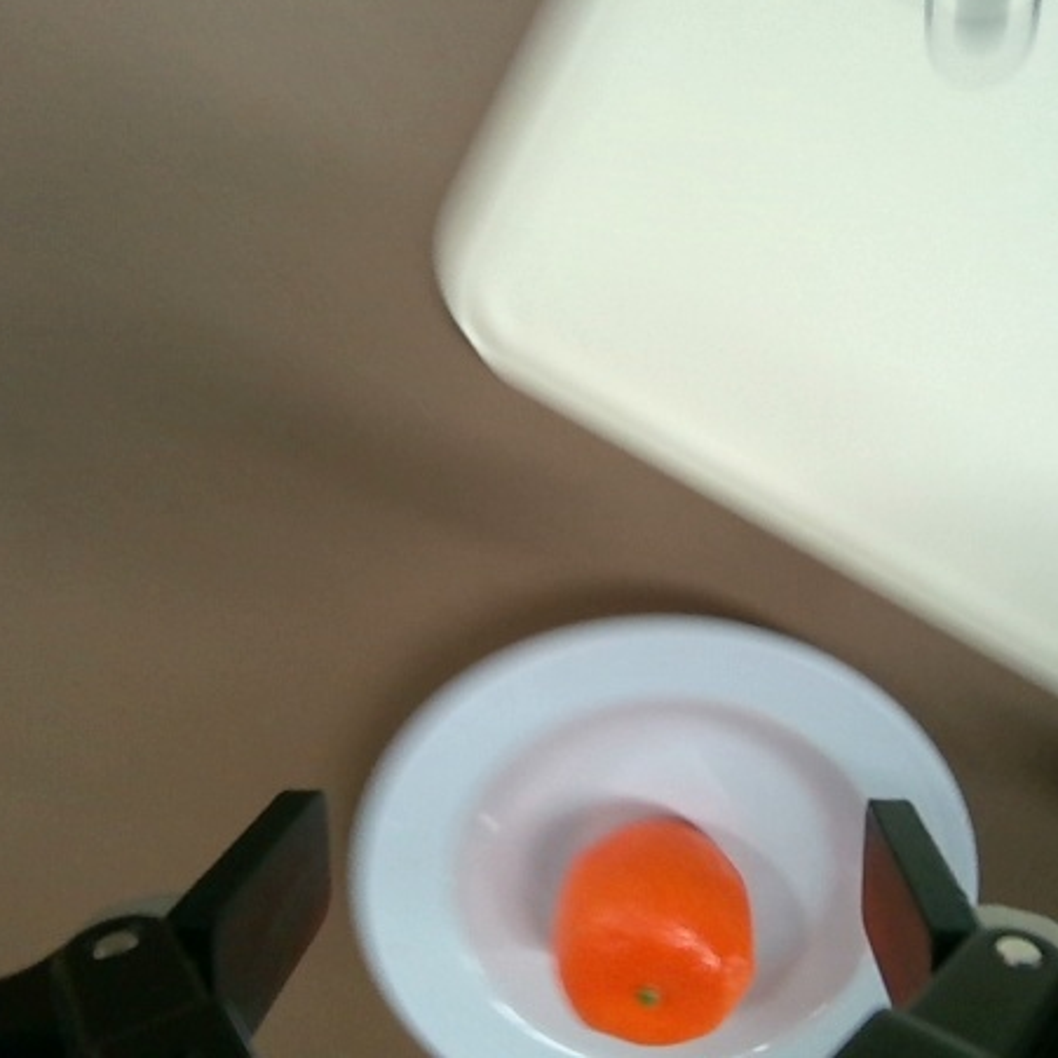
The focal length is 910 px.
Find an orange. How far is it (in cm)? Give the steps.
Pixel: (655, 911)
Edge pixels: (554, 930), (751, 930)
Span in the image = 751 - 554 = 197 px
True span ≈ 6.8 cm
Distance = focal length * true span / span in the image = 910 * 6.8 / 197 = 31.4 cm
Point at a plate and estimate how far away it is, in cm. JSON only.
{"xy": [719, 723], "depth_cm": 32.7}
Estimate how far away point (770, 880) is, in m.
0.349
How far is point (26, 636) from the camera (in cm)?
32.8
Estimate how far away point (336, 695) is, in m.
0.335
